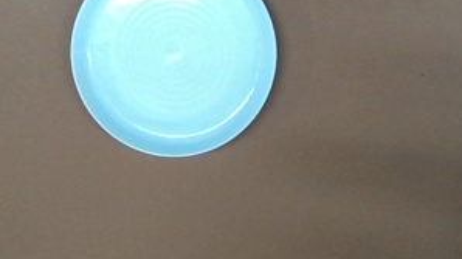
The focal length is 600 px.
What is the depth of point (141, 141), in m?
0.55
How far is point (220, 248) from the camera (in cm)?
56.7
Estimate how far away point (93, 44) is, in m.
0.56
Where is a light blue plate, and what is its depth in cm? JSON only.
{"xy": [174, 36], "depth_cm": 55.1}
